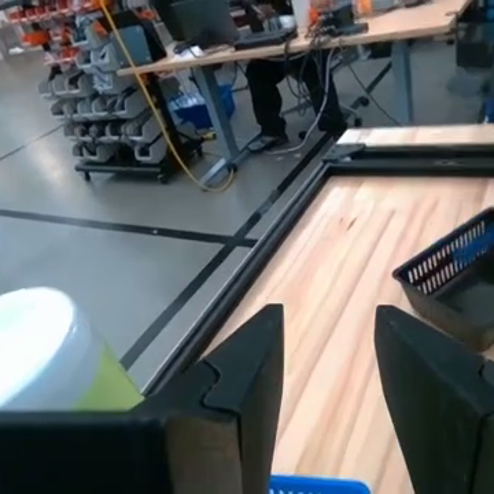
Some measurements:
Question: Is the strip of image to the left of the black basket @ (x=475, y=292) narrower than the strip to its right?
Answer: No

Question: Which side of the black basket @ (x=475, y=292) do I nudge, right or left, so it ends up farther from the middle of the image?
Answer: Left

